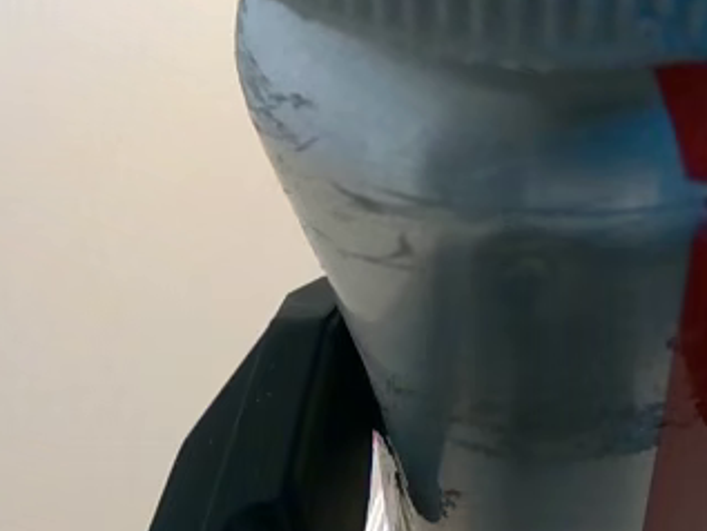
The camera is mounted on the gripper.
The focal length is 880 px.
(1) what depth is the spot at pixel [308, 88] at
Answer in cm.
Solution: ~6.7 cm
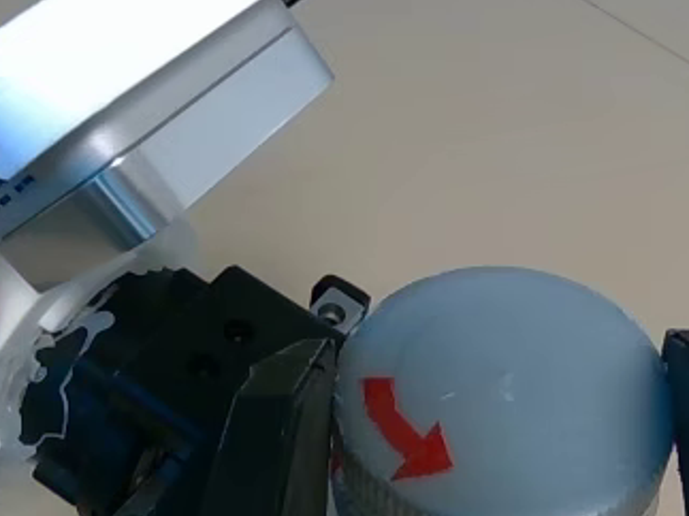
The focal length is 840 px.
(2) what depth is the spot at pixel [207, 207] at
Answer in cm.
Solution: ~41.5 cm
